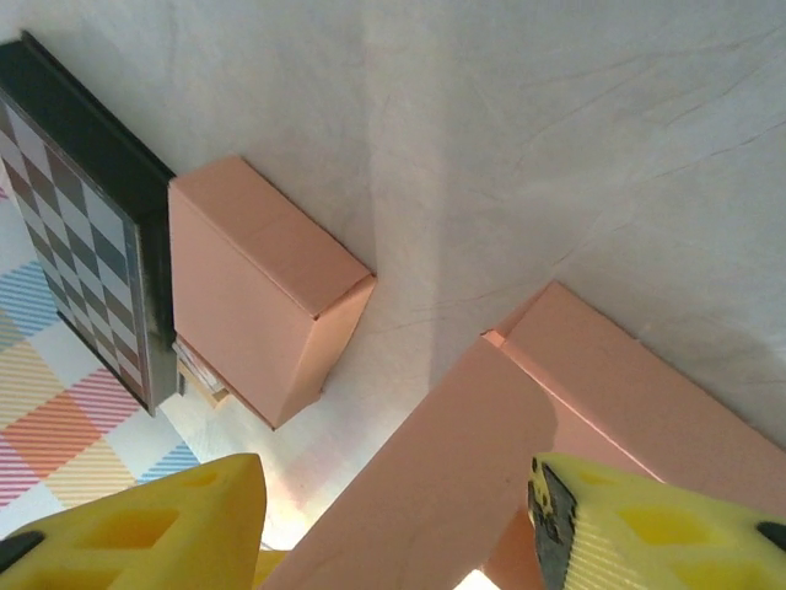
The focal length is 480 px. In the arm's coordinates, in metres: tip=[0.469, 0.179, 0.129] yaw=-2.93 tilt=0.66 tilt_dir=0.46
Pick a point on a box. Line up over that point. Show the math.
Box: pixel (272, 295)
Spot straight below the gripper: (588, 246)
Offset right in the picture: about -0.127 m
Offset up in the picture: about -0.049 m
Picture right, in the arm's axes = (cos(yaw), sin(yaw)) = (cos(-2.93), sin(-2.93)) = (-0.978, -0.210)
Picture up, in the arm's axes = (-sin(yaw), cos(yaw)) = (0.210, -0.978)
Move = offset right * picture right + offset up * picture up = -0.127 * (-0.978, -0.210) + (-0.049) * (0.210, -0.978) = (0.114, 0.075) m
Goal = tip + move = (0.469, 0.179) + (0.114, 0.075) = (0.583, 0.254) m
Length of the move = sqrt(0.114^2 + 0.075^2) = 0.136 m
Lined up already (within 0.02 m)? 0.136 >= 0.02, so no
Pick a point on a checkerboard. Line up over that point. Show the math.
Checkerboard: pixel (91, 234)
Spot straight below the gripper: (588, 246)
Offset right in the picture: about -0.333 m
Offset up in the picture: about -0.077 m, after correcting for the viewing angle (in raw pixels, the point is above the landing spot)
Picture right, in the arm's axes = (cos(yaw), sin(yaw)) = (cos(-2.93), sin(-2.93)) = (-0.978, -0.210)
Picture up, in the arm's axes = (-sin(yaw), cos(yaw)) = (0.210, -0.978)
Move = offset right * picture right + offset up * picture up = -0.333 * (-0.978, -0.210) + (-0.077) * (0.210, -0.978) = (0.310, 0.145) m
Goal = tip + move = (0.469, 0.179) + (0.310, 0.145) = (0.779, 0.324) m
Length of the move = sqrt(0.310^2 + 0.145^2) = 0.342 m
Lined up already (within 0.02 m)? 0.342 >= 0.02, so no
